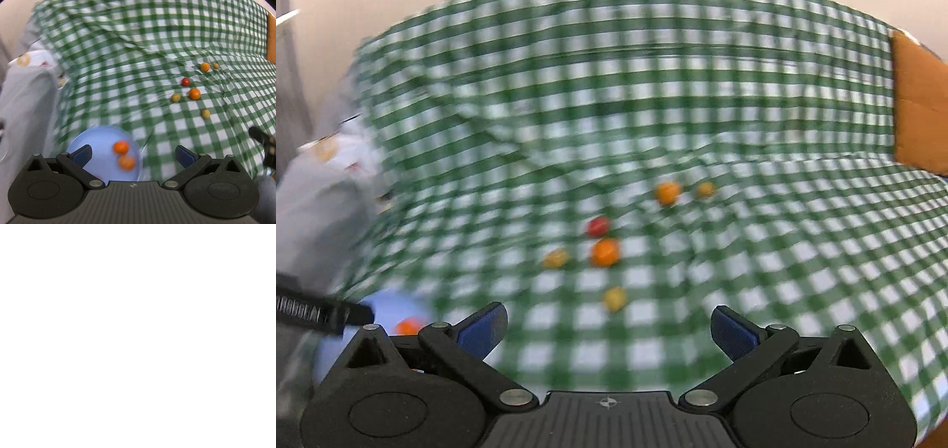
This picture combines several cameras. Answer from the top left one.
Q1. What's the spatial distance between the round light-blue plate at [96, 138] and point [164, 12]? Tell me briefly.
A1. 55.3 cm or so.

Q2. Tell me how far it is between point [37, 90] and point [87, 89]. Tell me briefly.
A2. Roughly 18.8 cm in a straight line.

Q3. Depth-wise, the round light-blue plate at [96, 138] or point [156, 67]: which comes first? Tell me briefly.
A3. The round light-blue plate at [96, 138].

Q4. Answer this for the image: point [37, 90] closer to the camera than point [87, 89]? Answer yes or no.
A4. yes

